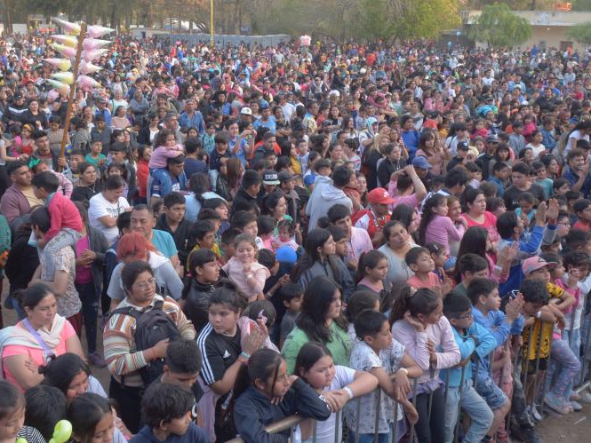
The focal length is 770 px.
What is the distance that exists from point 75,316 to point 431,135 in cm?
546

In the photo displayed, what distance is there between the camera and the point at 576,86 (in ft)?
72.7

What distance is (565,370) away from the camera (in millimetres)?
5578

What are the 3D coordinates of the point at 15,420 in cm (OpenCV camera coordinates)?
(-116, 83, 318)

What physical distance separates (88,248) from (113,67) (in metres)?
20.3

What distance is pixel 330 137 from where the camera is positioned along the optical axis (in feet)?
35.9

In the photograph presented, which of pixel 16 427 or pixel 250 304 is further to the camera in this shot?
pixel 250 304

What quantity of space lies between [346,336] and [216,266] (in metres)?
0.95

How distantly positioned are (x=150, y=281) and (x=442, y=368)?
175 cm

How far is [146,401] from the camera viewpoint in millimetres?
3234

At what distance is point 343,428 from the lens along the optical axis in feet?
15.0

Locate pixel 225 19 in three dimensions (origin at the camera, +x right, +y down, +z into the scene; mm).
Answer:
(-5471, -15707, 59873)

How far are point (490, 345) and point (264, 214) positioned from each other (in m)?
2.92

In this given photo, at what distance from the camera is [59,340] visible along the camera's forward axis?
4.17m

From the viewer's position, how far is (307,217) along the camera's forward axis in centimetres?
805

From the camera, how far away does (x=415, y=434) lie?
4615mm

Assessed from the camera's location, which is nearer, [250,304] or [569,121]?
[250,304]

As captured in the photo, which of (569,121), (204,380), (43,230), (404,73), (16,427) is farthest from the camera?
(404,73)

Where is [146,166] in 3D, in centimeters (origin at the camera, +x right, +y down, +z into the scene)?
(-169, -62, 869)

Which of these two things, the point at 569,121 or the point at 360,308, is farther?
the point at 569,121

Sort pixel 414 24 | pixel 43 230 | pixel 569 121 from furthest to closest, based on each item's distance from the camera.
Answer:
pixel 414 24 > pixel 569 121 > pixel 43 230

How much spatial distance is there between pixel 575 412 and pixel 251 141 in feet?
19.6

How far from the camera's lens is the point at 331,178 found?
24.4 ft
